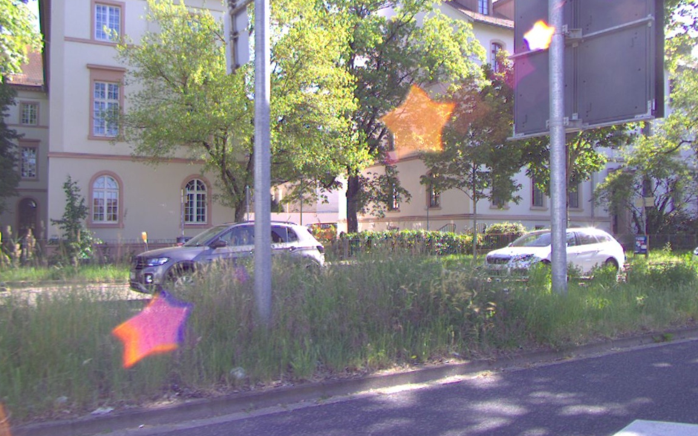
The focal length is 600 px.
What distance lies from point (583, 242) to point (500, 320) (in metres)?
11.5

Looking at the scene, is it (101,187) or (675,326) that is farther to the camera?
(101,187)

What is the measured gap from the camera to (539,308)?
278 inches

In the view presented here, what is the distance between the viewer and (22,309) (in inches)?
218

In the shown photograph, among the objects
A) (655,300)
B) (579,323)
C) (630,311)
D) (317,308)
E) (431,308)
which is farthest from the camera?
(655,300)

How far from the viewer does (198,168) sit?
91.6ft

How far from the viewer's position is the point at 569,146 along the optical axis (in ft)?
90.3

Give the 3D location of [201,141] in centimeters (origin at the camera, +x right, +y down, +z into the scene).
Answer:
(-644, -322, 2557)

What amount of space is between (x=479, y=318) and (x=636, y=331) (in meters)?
2.37

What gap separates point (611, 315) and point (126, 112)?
20099mm

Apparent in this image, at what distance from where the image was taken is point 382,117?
130 feet

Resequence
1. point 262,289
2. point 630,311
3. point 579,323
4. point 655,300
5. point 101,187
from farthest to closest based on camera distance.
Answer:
point 101,187 > point 655,300 > point 630,311 > point 579,323 > point 262,289

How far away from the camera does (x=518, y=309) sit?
7.12 metres

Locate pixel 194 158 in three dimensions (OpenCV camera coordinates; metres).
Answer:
(-7.36, -2.70, 27.84)

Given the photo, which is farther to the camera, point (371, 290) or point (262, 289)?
point (371, 290)

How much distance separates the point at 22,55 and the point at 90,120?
886 cm

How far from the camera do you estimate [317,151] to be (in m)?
24.2

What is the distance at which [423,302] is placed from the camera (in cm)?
662

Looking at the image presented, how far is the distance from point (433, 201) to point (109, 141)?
819 inches

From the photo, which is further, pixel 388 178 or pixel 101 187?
pixel 388 178

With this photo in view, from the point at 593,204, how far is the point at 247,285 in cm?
4004

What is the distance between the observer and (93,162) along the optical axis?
25799 millimetres

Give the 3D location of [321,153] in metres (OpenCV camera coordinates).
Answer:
(-1.19, -2.59, 24.92)
